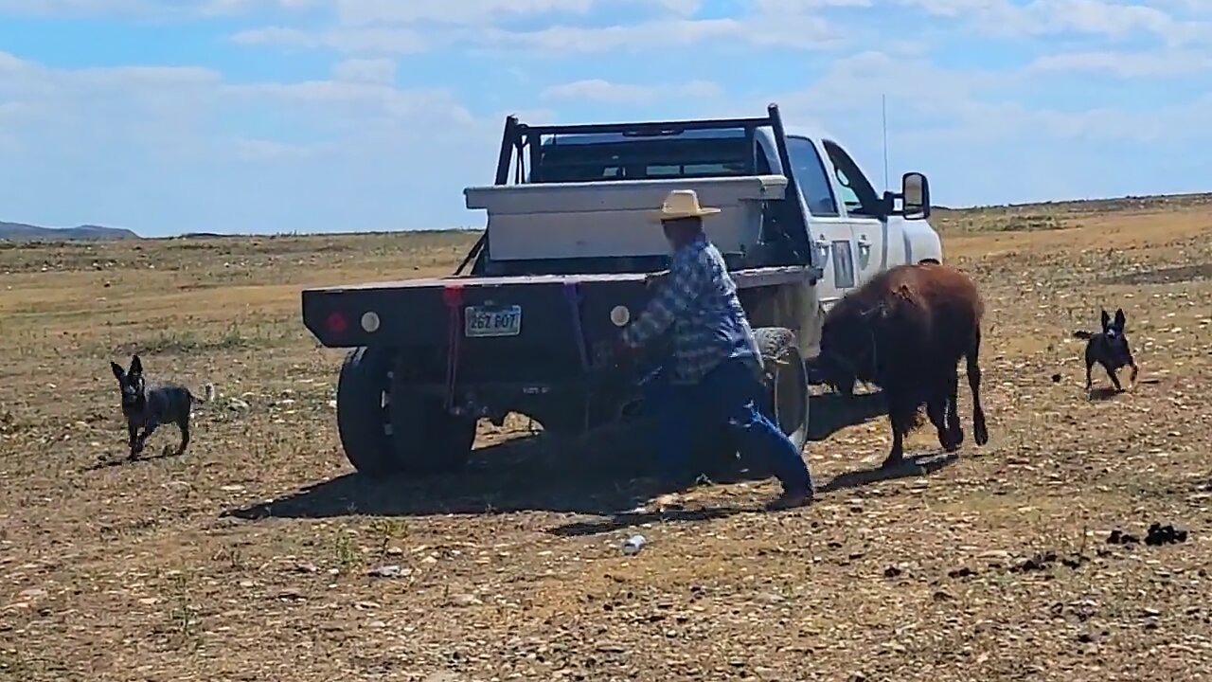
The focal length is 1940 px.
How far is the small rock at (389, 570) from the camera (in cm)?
853.9
